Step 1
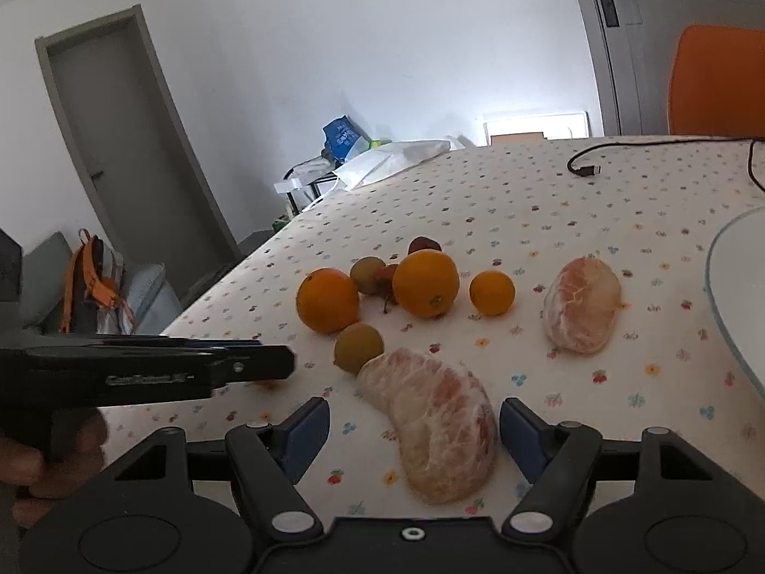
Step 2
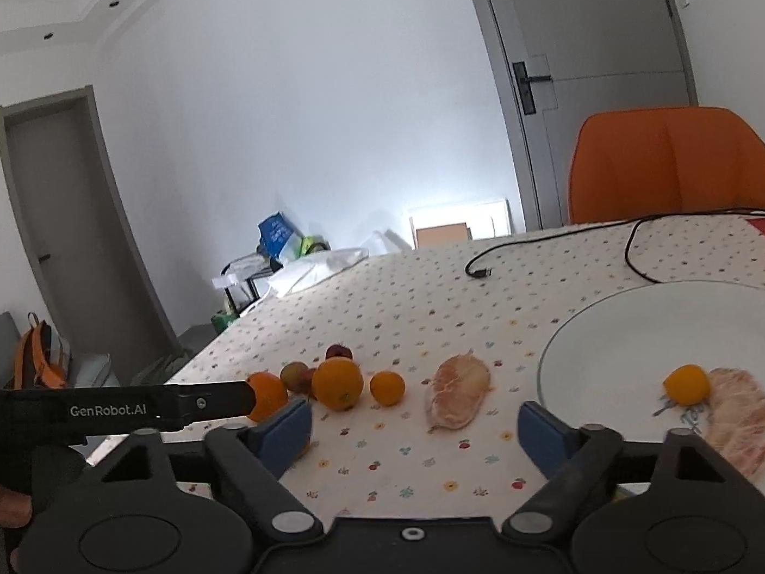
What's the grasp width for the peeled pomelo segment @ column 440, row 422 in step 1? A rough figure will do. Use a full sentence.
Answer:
The span of the peeled pomelo segment @ column 440, row 422 in step 1 from edge to edge is 40 mm.
